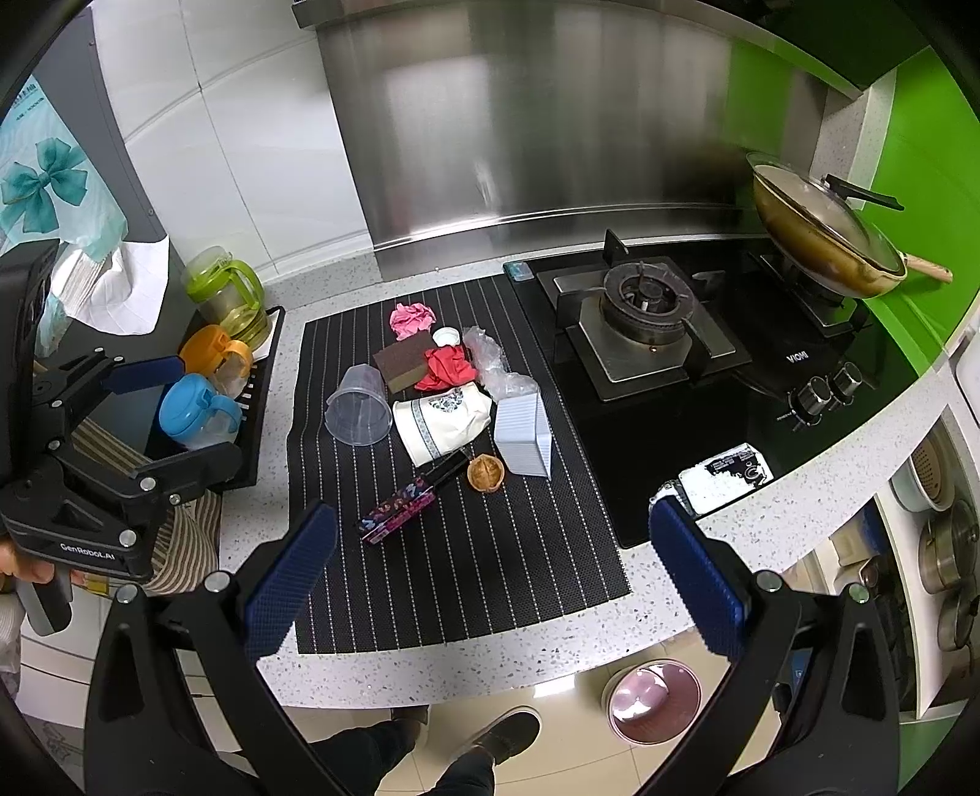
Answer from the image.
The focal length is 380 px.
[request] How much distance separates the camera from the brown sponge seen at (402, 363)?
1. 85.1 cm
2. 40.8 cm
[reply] 2
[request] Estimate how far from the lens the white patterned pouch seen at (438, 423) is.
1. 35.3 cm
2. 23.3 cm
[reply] 1
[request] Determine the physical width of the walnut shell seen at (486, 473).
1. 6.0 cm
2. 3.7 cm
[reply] 2
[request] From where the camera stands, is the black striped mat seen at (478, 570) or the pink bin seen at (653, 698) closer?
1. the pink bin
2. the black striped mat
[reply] 2
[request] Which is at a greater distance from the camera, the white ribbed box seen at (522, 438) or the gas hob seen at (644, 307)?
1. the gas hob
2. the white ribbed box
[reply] 1
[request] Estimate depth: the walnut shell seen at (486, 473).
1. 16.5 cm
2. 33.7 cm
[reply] 2
